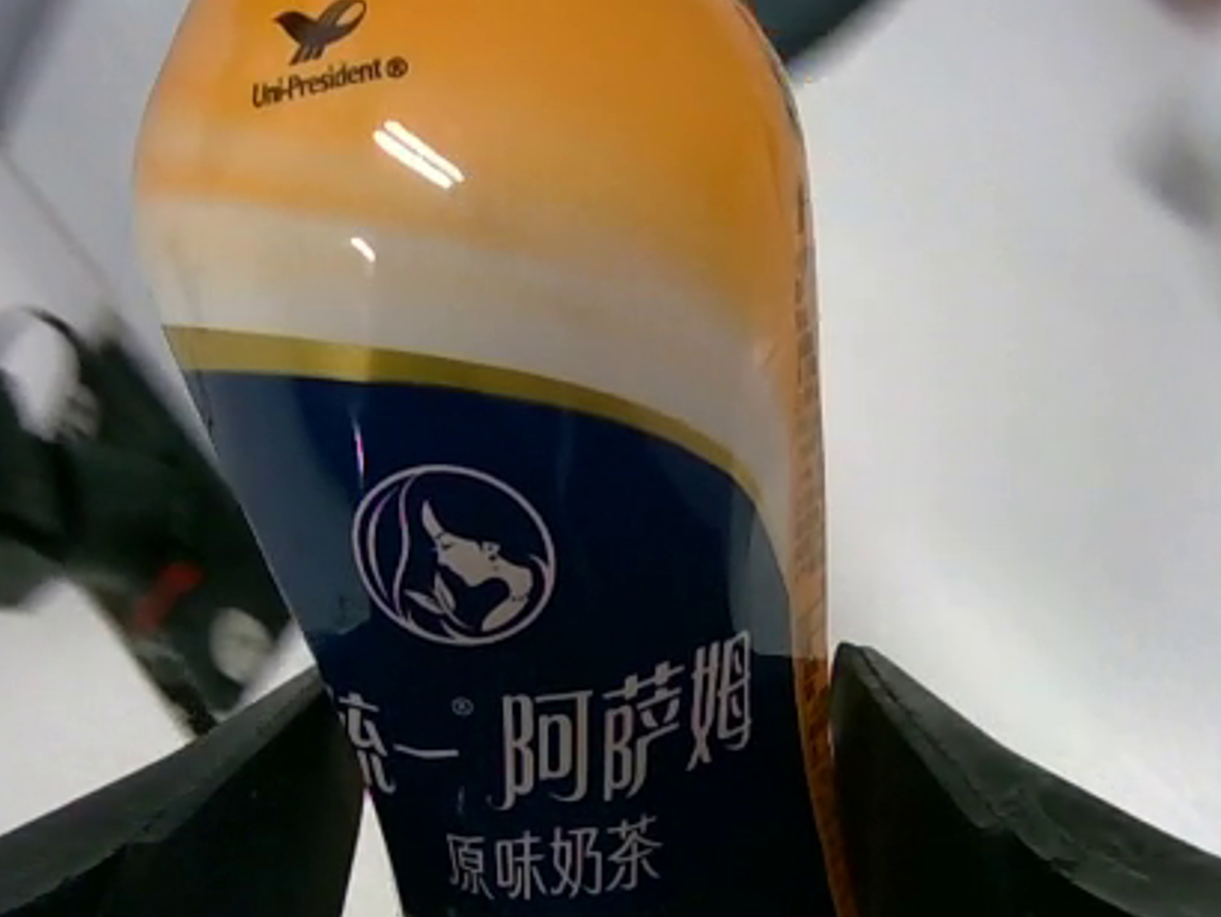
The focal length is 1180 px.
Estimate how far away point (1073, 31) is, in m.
0.350
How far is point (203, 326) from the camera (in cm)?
8.7
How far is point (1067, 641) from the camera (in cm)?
34.0
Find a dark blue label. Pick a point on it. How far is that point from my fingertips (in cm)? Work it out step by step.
Where the fingertips would meet: pixel (601, 673), depth ≈ 14.9 cm
Dark blue label: pixel (540, 602), depth ≈ 9.0 cm
Forward = object depth − fingertip depth = 9.0 − 14.9 = -5.9 cm
Right of the fingertips ≈ -0.3 cm
Down from the fingertips ≈ -1.3 cm
Straight-line distance = √(forward² + right² + down²) = √((-5.9)² + (-0.3)² + (-1.3)²) = 6.0 cm
